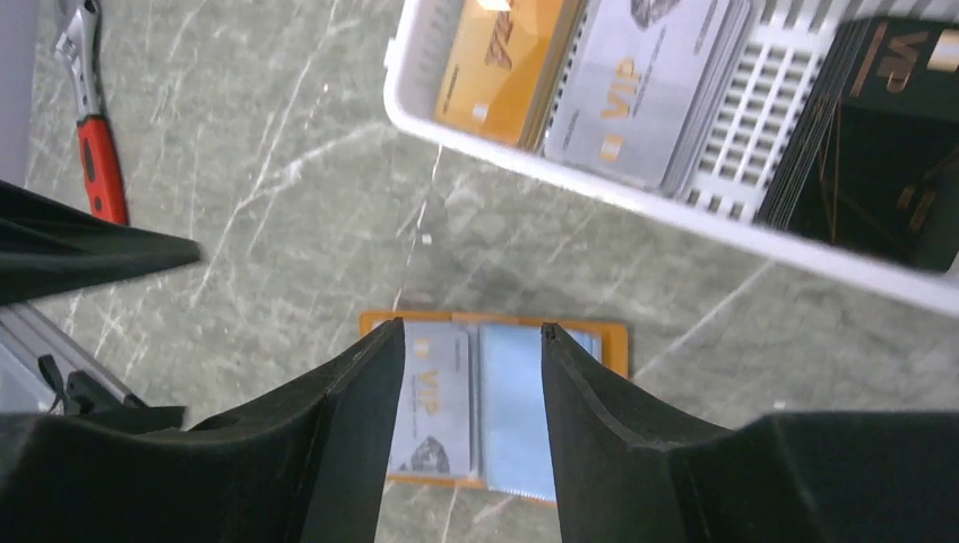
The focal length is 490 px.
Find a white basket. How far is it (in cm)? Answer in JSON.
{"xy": [794, 65], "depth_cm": 20.8}
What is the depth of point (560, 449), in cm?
10.6
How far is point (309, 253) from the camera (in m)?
0.345
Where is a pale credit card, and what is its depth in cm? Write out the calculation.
Location: (431, 432)
Opposite edges: (429, 475), (439, 323)
Apparent span = √((439 − 429)² + (475 − 323)²) = 152 px
True span ≈ 9.1 cm
Distance from the camera = focal length × true span / apparent span = 490 × 9.1 / 152 = 29.3 cm
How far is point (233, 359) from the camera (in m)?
0.392
